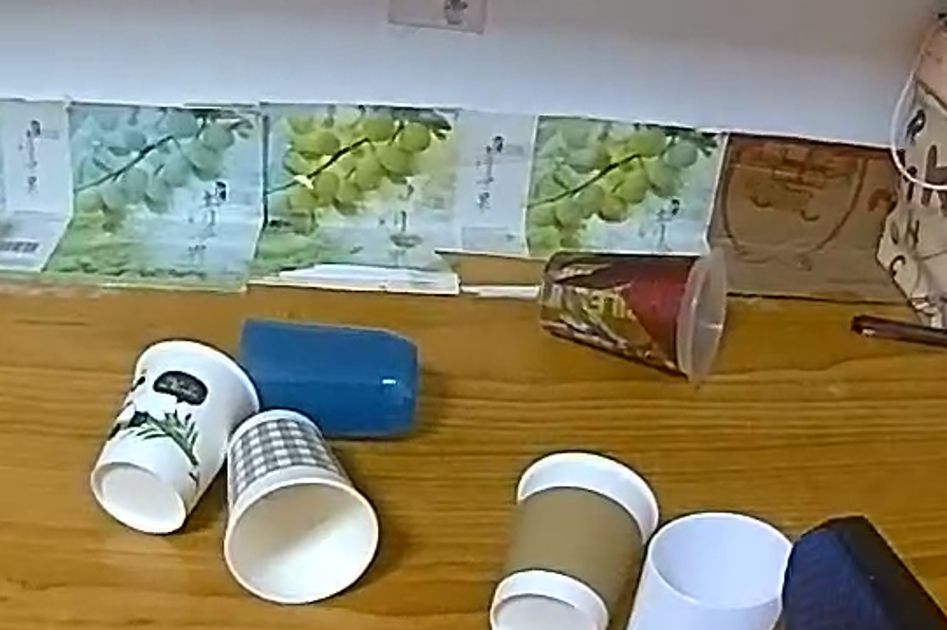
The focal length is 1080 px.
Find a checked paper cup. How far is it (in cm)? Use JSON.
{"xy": [296, 508], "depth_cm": 48.2}
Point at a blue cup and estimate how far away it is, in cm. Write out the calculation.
Pixel: (331, 377)
Endpoints: (250, 374), (421, 390)
Apparent size = √((421 - 250)² + (390 - 374)²) = 172 px
Real size ≈ 9.5 cm
Depth = focal length × real size / apparent size = 1080 × 9.5 / 172 = 59.7 cm
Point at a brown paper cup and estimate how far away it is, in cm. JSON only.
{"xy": [568, 560], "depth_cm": 44.7}
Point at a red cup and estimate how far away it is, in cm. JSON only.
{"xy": [634, 307], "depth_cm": 65.3}
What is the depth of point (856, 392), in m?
0.657
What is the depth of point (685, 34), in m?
0.770
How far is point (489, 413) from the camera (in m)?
0.632
